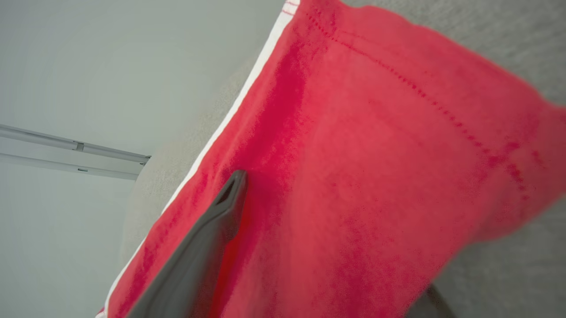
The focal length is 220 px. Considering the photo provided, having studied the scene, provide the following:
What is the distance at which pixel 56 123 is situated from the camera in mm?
646

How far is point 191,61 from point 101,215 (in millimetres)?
732

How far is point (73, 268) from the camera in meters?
0.742

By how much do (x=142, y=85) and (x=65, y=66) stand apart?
19.7 centimetres

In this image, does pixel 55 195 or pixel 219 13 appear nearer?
pixel 219 13

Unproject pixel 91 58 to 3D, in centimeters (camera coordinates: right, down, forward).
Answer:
(-52.2, -26.9, 57.0)

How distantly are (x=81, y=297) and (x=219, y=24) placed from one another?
1017 mm

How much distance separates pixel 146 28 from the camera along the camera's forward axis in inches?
19.55

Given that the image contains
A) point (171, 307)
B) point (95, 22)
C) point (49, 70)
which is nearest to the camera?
point (171, 307)

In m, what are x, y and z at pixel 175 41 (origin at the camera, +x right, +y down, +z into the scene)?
(-0.268, -0.289, 0.535)

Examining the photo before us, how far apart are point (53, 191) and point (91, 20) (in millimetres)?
664

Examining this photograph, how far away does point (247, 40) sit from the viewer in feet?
1.786

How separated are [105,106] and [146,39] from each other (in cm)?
34.6

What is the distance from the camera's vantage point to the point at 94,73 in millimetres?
622

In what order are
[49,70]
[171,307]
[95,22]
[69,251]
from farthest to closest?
[69,251] → [49,70] → [95,22] → [171,307]

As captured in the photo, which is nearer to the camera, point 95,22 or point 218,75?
point 95,22

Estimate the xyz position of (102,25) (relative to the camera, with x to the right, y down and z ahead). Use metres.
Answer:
(-0.416, -0.305, 0.482)

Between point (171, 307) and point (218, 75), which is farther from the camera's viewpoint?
point (218, 75)

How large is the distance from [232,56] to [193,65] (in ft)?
0.395

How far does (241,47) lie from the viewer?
22.14 inches

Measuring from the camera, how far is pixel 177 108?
81.1 cm

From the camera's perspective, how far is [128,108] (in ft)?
2.505

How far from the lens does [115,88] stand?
692mm
